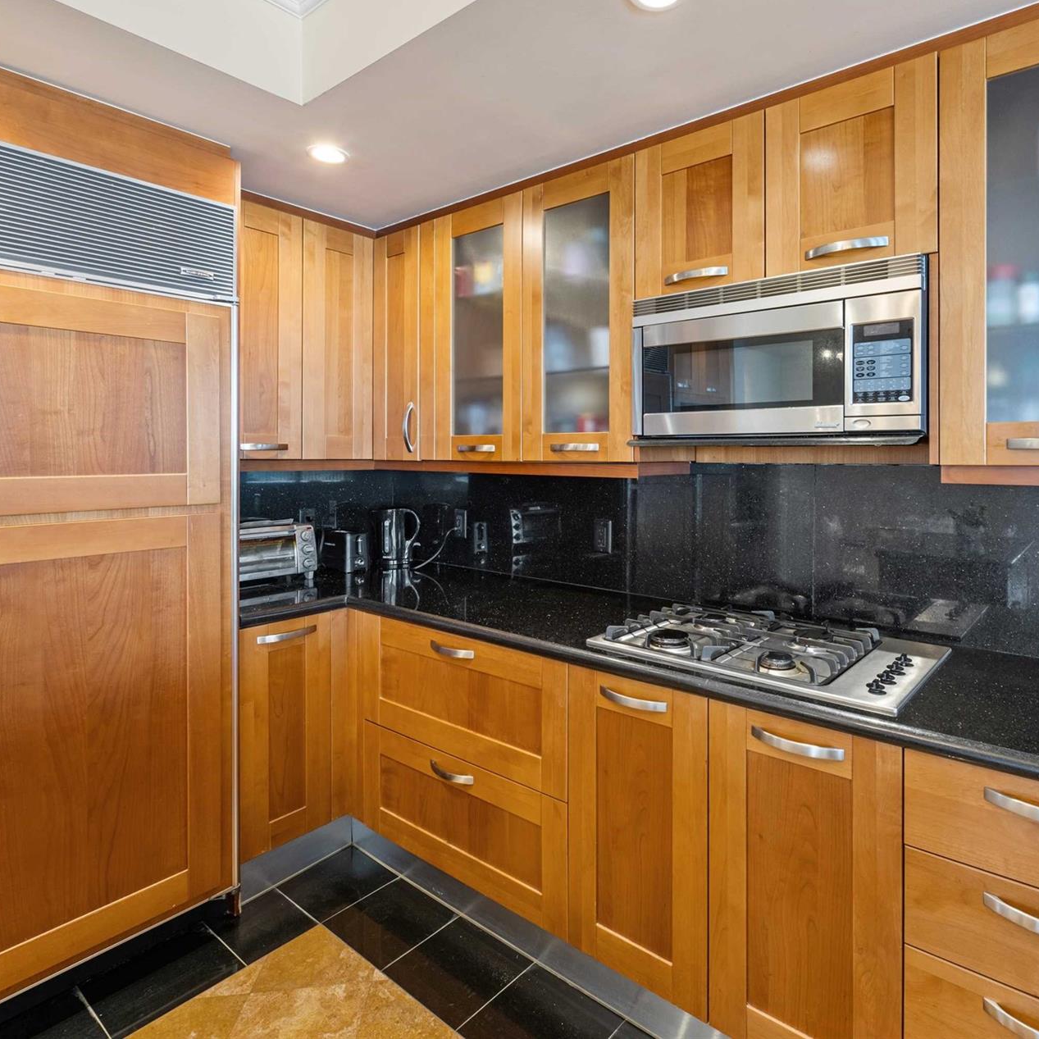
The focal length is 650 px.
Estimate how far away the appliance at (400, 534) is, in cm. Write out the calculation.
Edge pixels: (397, 508), (397, 569)
Physical span: about 27.0 cm
Apparent span = 569 - 508 = 61 px
Distance = focal length * physical span / apparent span = 650 * 27.0 / 61 = 287.7 cm
